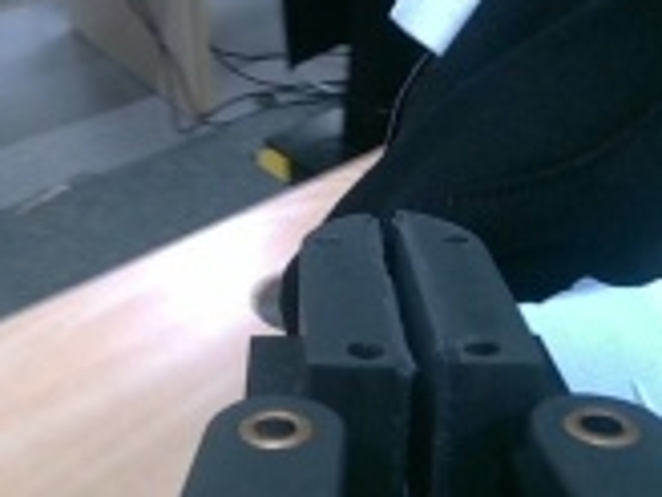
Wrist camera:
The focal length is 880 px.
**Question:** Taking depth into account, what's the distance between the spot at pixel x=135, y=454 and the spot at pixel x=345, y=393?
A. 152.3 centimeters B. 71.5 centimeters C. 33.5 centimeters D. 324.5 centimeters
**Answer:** C

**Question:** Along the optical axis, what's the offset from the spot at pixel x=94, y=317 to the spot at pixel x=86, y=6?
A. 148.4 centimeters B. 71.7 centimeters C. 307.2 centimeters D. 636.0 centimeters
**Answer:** A

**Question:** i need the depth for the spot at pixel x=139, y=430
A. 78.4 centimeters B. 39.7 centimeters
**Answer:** B

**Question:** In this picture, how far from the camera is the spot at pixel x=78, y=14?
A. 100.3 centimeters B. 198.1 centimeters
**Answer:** B

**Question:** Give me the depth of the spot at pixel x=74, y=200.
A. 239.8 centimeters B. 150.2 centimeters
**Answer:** B

